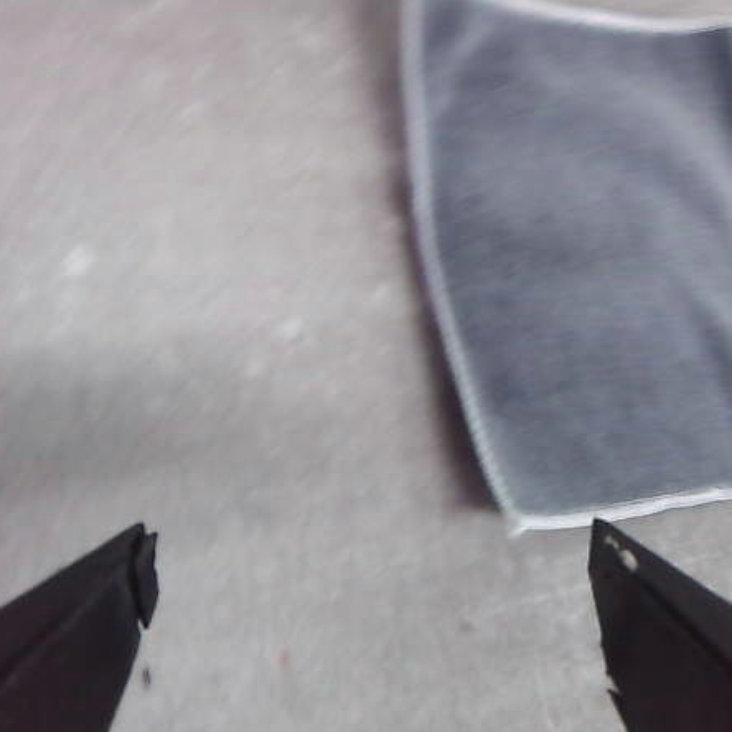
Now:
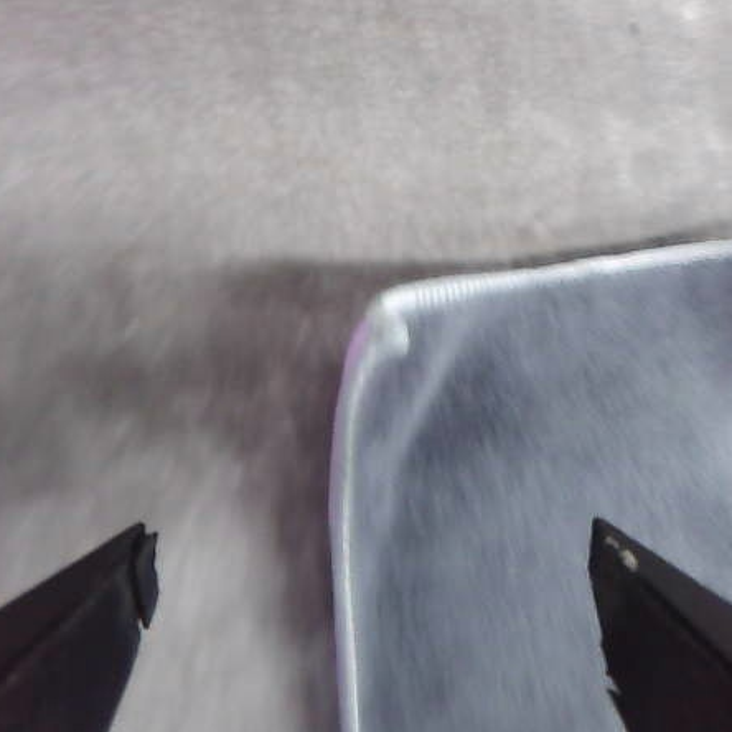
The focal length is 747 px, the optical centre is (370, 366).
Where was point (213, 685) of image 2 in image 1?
[349, 146]
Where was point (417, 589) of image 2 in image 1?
[466, 148]
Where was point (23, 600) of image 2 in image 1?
on the gripper
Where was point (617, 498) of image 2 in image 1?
[607, 152]
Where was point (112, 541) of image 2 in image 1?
on the gripper
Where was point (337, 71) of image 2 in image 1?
out of view
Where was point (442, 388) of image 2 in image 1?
[484, 57]
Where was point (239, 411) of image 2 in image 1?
[366, 33]
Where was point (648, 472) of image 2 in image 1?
[632, 146]
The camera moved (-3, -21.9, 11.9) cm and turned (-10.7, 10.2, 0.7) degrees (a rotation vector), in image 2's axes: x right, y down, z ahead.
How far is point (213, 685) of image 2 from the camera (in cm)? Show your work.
Same point in image 1: (349, 146)
Lens distortion: small
With the camera's turn undone = (349, 146) rotated by (10.7, -10.2, -0.7) degrees = (202, -23)
Parallax in y = -23 - 685 = -708 px
Pixels from centre = -23 - 366 = -389 px
Depth = (focal length * move down - pixels from centre * move ahead) / parallax = (747 * (-21.9) - (-389) * 11.9) / (-708) = (-16359.3 - (-4629.1)) / (-708) = -11730.2 / (-708) = 16.6 cm
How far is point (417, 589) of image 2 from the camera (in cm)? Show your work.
Same point in image 1: (466, 148)
Lens distortion: small
With the camera's turn undone = (466, 148) rotated by (10.7, -10.2, -0.7) degrees = (331, -13)
Parallax in y = -13 - 589 = -602 px
Pixels from centre = -13 - 366 = -379 px
Depth = (focal length * move down - pixels from centre * move ahead) / parallax = (747 * (-21.9) - (-379) * 11.9) / (-602) = (-16359.3 - (-4510.1)) / (-602) = -11849.2 / (-602) = 19.7 cm
